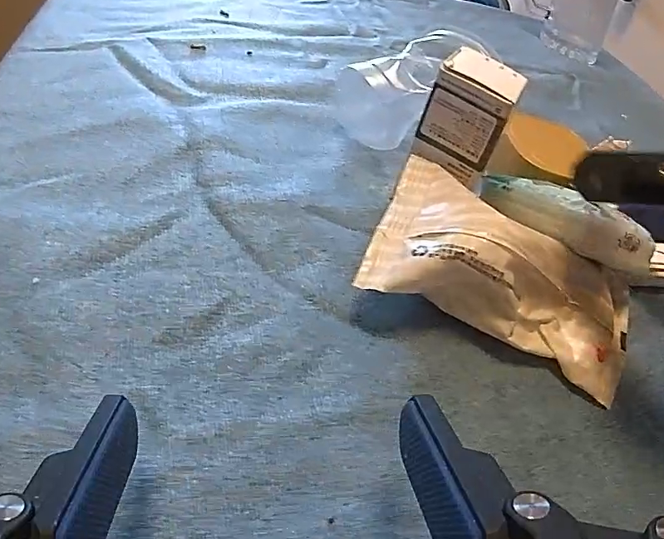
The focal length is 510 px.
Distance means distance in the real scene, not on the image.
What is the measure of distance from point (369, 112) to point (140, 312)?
0.160 metres

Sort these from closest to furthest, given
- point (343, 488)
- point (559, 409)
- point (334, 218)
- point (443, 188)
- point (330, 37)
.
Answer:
point (343, 488), point (559, 409), point (443, 188), point (334, 218), point (330, 37)

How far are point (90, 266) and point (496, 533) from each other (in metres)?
0.169

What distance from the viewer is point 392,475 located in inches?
5.92

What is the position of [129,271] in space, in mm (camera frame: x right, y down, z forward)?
(-77, 1, 185)

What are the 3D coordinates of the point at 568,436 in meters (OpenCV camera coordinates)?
(0.091, 0.062, 0.172)

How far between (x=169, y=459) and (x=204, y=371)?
0.034 meters

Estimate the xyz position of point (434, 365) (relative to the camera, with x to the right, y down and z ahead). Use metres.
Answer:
(0.038, 0.035, 0.184)

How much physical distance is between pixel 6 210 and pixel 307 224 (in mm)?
137

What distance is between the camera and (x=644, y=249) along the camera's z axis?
18.9 centimetres

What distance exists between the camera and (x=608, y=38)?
738 millimetres

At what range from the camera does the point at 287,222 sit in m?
0.221

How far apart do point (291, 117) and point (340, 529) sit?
22.4 centimetres

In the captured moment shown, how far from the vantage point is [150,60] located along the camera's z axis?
311 mm

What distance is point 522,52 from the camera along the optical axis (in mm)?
481

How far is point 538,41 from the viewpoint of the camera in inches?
20.91

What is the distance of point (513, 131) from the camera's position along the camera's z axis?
0.887ft

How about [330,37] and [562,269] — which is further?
[330,37]

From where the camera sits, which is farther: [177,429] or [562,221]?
[562,221]

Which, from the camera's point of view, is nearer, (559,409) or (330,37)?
(559,409)

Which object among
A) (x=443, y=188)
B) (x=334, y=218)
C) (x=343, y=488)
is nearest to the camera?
(x=343, y=488)

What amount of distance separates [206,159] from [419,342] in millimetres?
135

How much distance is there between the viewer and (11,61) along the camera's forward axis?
11.37 inches
